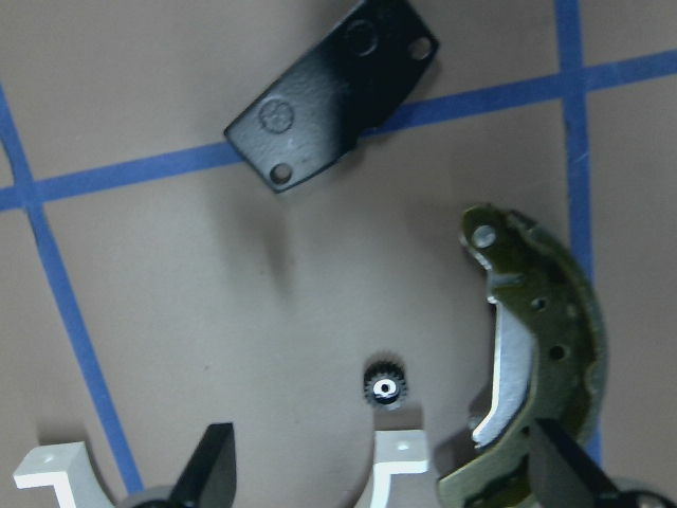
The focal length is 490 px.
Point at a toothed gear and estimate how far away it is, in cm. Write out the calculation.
Location: (384, 378)
Edges: (385, 361), (385, 409)
Size in pixels = 409 − 361 = 48 px
Actual size ≈ 2.3 cm
Depth = focal length × actual size / size in pixels = 490 × 2.3 / 48 = 23.5 cm
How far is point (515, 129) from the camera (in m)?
0.21
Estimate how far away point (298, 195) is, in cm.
21.6
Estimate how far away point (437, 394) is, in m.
0.24
